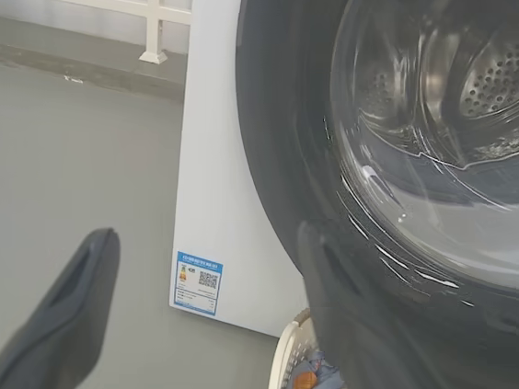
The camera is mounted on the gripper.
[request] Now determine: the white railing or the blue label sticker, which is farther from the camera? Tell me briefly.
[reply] The white railing is further away.
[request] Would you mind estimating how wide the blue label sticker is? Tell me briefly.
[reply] Best guess: 6.6 cm.
